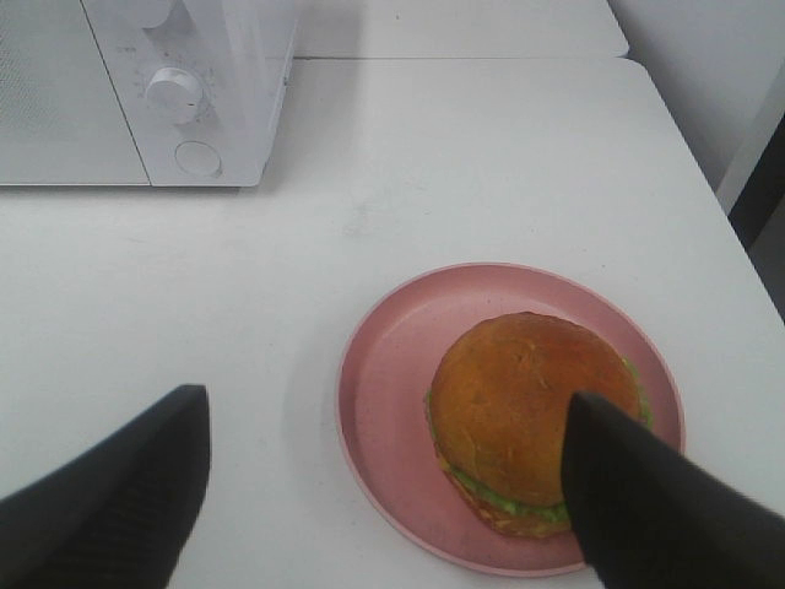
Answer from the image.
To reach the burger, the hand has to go right.
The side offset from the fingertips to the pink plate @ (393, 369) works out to 0.006 m right.
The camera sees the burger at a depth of 0.286 m.
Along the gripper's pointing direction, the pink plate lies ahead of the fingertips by 0.255 m.
